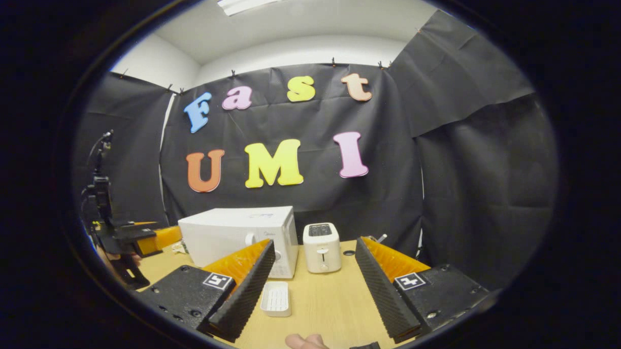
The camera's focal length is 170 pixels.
Distance of the toaster seen at [322, 247] from the lens? A rough figure will do. Use a full sentence.
In this image, the depth of the toaster seen at [322, 247] is roughly 485 millimeters.
distance from camera to the oven seen at [240, 235]? A rough figure will do. Use a full sentence.
The distance between the lens and the oven seen at [240, 235] is 444 millimeters.
Does the gap between the lens and the spot at pixel [379, 237] exceed 2000 millimeters? (yes/no)
no
How much is the distance from the oven seen at [240, 235] to the toaster seen at [322, 247]? A rough figure will do. Use a full sentence.
The toaster seen at [322, 247] lies at a distance from the oven seen at [240, 235] of about 268 millimeters.
which is nearer, the spot at pixel [335, 134] or the spot at pixel [324, 237]
Use a full sentence.
Out of the spot at pixel [335, 134] and the spot at pixel [324, 237], closest to the camera is the spot at pixel [324, 237].
What's the depth to the spot at pixel [291, 60]? A rough figure will do. Use a full sentence.
From the lens, the spot at pixel [291, 60] is about 1082 millimeters away.
1700 millimeters: is the spot at pixel [396, 200] farther than that from the camera? (yes/no)
no
